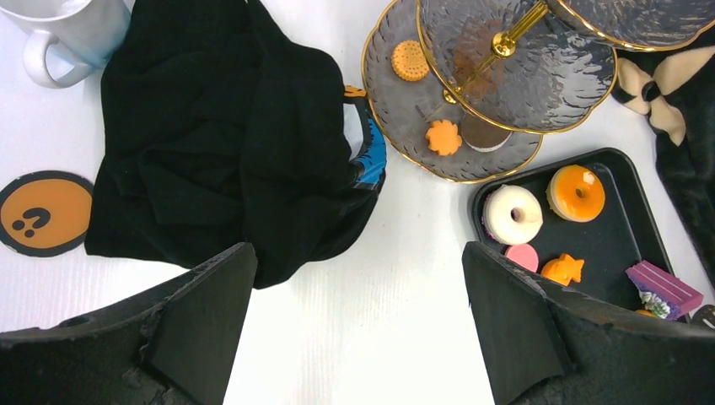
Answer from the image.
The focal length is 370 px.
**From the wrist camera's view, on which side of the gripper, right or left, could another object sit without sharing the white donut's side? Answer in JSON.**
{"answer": "left"}

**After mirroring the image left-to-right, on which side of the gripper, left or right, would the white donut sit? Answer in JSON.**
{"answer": "left"}

